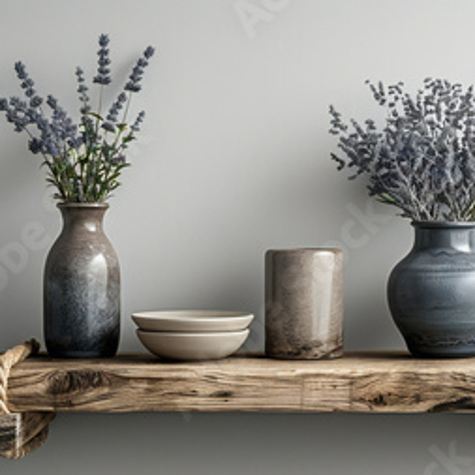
Q1. Measure how far the rustic wood plank located at 308,385 and the metallic gray vase located at 81,288 are from each other. No need to be exact.
A1. 1 foot

Q2. Could you check if the white ceramic bowl located at 192,321 is closer to the camera than 10 feet?
A2. yep

Q3. Need depth of the lavender bouquet located at 444,151 from the camera. No need to be exact.
A3. 5 feet

Q4. Checking: how far is the rustic wood plank located at 308,385 from my camera right now? No need to be exact.
A4. 5 feet

Q5. how far is it the lavender bouquet located at 444,151 to the white ceramic bowl located at 192,321
No need to be exact.
A5. 1 foot

Q6. Could you estimate how far pixel 8,423 is from the camera? No need to be exact.
A6. 5 feet

Q7. Say the depth of the metallic gray vase located at 81,288. No need to be exact.
A7. 5 feet

Q8. Camera distance of the stacked bowl located at 192,333? No need to be exact.
A8. 5 feet

